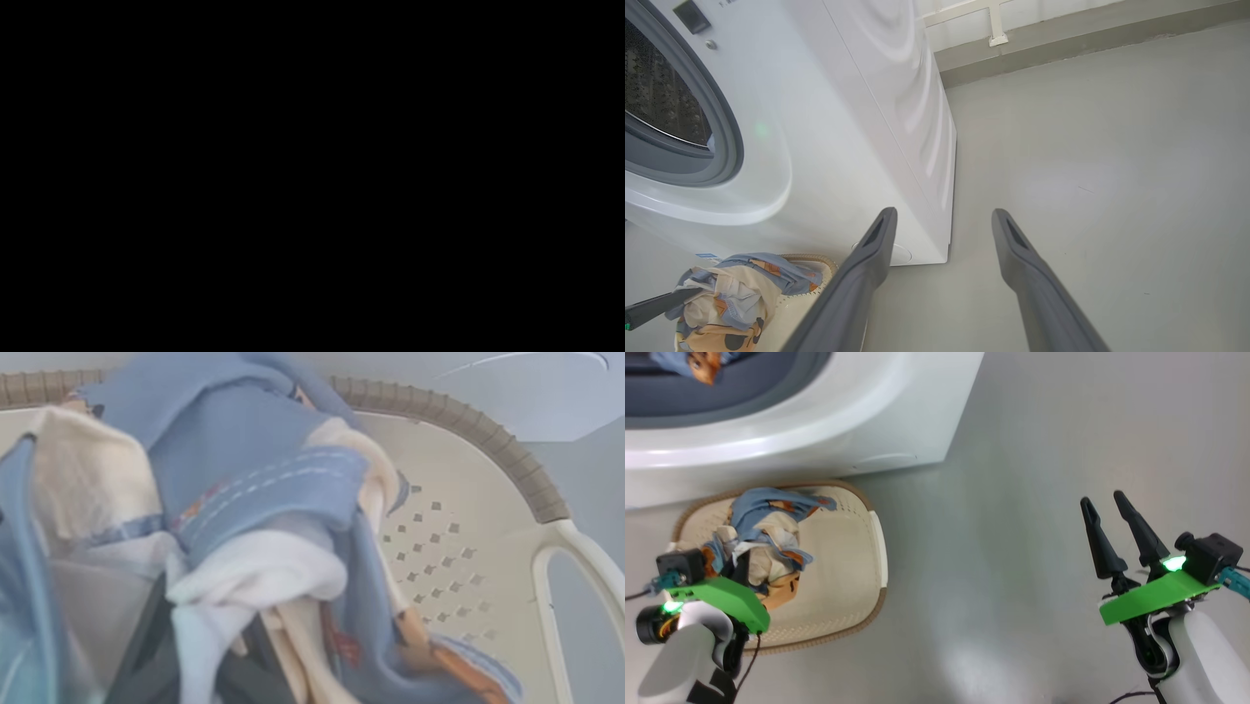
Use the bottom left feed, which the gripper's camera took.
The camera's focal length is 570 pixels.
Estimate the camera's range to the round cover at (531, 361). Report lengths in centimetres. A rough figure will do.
28 centimetres

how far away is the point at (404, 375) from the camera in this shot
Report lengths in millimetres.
275 millimetres

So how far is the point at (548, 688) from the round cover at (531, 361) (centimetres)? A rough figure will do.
14 centimetres

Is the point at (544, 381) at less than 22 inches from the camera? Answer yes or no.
yes

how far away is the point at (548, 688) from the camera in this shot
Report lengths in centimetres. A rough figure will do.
25 centimetres

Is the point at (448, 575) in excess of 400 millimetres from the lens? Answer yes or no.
no

